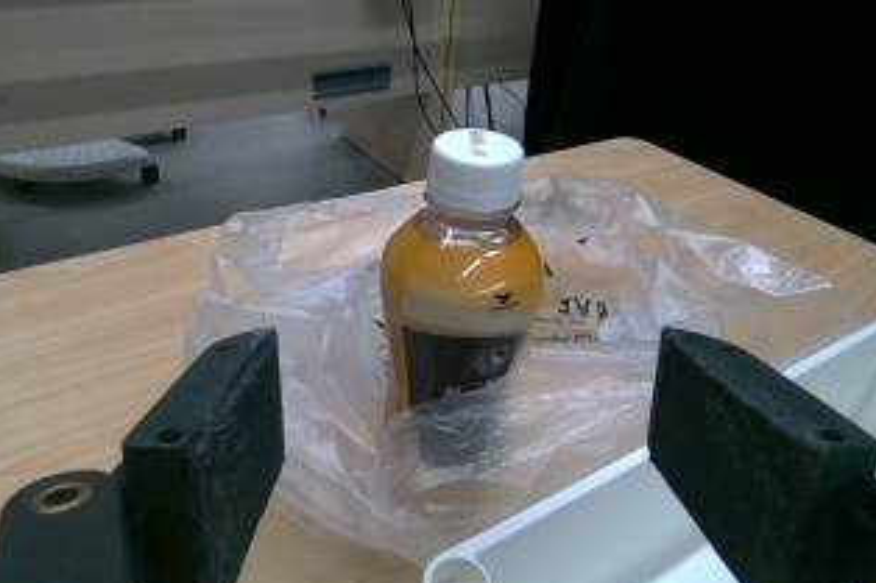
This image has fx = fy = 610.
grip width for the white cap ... 0.028 metres
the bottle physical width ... 0.054 metres
